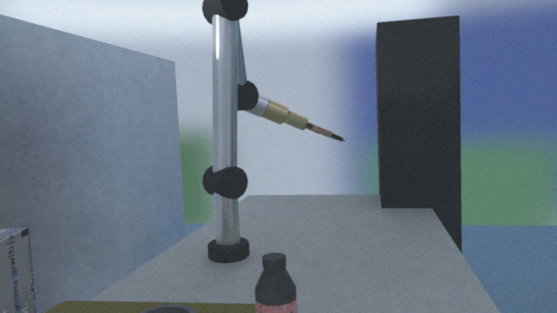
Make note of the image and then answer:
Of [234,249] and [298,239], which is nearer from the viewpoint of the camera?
[234,249]

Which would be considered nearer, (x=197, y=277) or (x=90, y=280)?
(x=197, y=277)

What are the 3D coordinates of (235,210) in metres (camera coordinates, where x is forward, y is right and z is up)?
(0.966, -0.094, -0.119)

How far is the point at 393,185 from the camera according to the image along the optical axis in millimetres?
1418

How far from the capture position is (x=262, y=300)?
54.0 cm

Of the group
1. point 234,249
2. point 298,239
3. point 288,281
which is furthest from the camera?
point 298,239

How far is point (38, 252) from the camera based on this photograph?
1.054 meters

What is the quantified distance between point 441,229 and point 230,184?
574 millimetres

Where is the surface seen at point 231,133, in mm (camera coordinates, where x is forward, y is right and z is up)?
(952, -101, 50)

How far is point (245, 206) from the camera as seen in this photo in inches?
61.61

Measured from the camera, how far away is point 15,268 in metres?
0.496

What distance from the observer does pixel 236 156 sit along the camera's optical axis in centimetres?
96.8

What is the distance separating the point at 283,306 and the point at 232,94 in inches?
20.86

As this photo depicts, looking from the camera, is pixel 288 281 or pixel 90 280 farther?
pixel 90 280

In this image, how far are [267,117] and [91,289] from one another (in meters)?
0.702

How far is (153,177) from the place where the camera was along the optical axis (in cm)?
161.7

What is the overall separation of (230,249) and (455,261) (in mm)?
464

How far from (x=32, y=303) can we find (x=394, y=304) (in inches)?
20.25

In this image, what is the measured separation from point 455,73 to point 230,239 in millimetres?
866

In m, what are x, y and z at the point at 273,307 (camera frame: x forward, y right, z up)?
(0.535, -0.006, -0.182)

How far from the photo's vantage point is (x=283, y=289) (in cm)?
53.9

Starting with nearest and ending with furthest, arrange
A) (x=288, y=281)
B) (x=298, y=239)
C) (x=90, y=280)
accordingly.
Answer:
1. (x=288, y=281)
2. (x=298, y=239)
3. (x=90, y=280)

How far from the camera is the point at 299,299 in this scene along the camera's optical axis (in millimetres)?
742
